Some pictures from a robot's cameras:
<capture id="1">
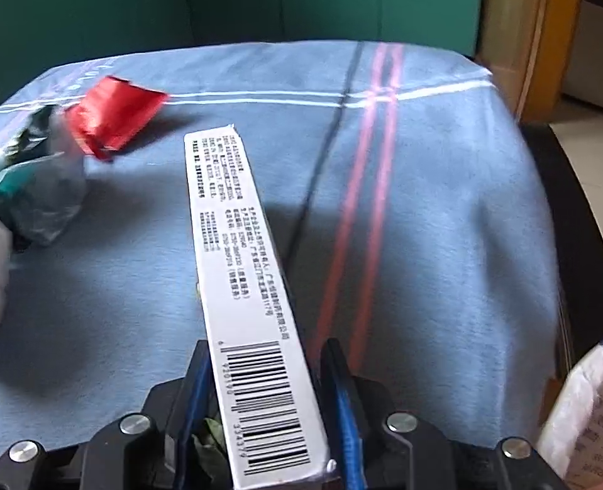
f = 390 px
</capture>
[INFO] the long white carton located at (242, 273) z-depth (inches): 4.3
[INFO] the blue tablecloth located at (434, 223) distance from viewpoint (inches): 6.9
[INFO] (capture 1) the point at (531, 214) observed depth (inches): 6.8
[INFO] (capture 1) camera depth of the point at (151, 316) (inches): 5.9
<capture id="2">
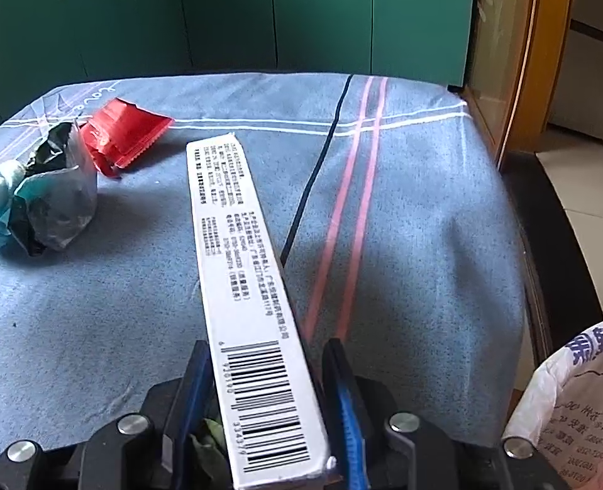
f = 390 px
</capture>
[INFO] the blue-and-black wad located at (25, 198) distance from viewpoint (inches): 6.9
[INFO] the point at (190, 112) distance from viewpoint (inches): 13.0
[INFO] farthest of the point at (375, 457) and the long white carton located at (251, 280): long white carton located at (251, 280)
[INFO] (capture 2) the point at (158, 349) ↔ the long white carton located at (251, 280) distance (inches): 3.0
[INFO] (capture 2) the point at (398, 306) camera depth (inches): 6.9
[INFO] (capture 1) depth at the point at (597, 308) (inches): 26.3
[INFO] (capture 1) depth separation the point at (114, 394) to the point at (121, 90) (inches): 4.5
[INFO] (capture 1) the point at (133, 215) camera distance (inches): 7.6
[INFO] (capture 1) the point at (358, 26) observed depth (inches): 57.9
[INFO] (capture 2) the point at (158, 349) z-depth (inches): 6.2
